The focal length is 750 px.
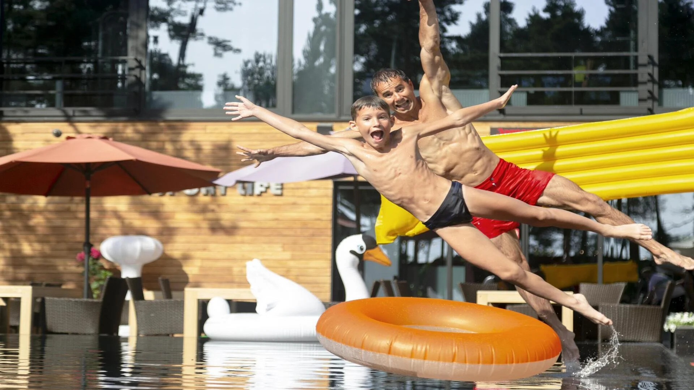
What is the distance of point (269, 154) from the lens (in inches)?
214

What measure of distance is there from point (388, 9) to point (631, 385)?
8.94 m

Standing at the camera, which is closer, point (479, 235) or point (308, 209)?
point (479, 235)

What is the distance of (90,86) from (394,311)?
968cm

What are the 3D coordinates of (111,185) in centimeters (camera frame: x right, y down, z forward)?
(-317, -12, 1008)

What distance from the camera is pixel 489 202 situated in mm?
4641

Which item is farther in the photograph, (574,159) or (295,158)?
(295,158)

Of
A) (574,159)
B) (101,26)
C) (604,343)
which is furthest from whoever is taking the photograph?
(101,26)

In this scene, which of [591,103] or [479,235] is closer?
[479,235]

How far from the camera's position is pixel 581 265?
1148 centimetres

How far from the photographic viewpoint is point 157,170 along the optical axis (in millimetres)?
9586

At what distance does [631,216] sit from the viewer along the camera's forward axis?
1148cm

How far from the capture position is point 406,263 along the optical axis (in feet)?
38.8

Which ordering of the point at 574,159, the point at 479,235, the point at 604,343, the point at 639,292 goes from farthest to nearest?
1. the point at 639,292
2. the point at 604,343
3. the point at 574,159
4. the point at 479,235

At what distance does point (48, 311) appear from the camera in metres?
8.41

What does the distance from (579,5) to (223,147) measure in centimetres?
635

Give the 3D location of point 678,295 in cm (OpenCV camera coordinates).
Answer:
(476, 145, 1073)

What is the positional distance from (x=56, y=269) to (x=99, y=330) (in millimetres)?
4453

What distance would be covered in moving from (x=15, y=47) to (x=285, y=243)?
239 inches

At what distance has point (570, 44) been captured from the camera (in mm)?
12398

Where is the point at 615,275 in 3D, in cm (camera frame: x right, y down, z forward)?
(410, 123, 1142)

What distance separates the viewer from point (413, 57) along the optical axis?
40.9 ft

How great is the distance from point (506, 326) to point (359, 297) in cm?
382
